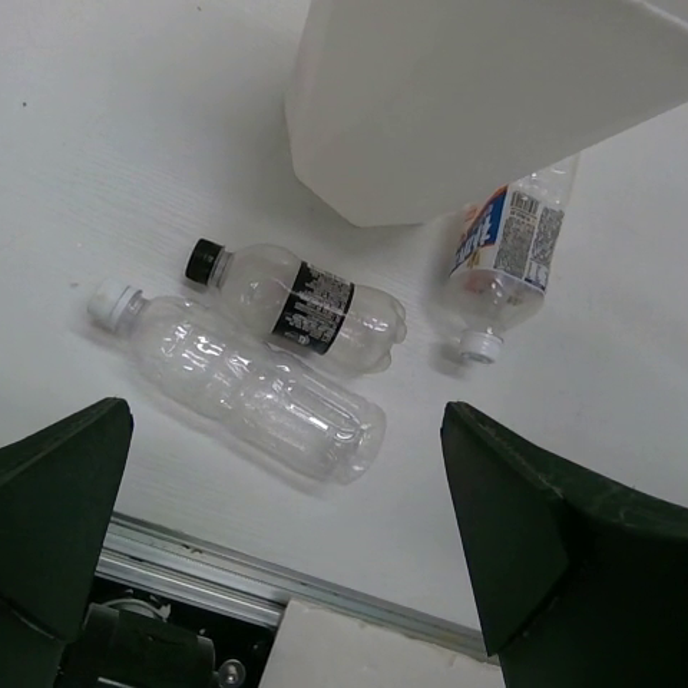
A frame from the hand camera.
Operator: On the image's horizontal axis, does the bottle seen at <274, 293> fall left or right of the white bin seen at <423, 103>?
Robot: Left
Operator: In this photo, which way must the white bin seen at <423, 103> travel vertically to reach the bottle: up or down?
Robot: Down
